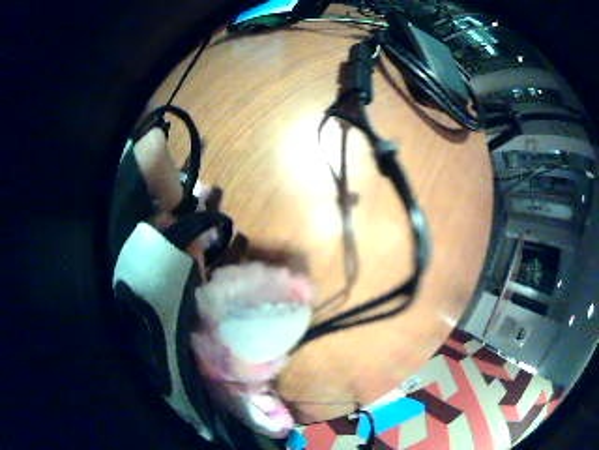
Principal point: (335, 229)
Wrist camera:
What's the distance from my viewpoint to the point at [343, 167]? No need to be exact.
7 cm or so.

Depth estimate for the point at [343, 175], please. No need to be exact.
7 cm or so.

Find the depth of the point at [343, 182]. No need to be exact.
Roughly 8 cm.

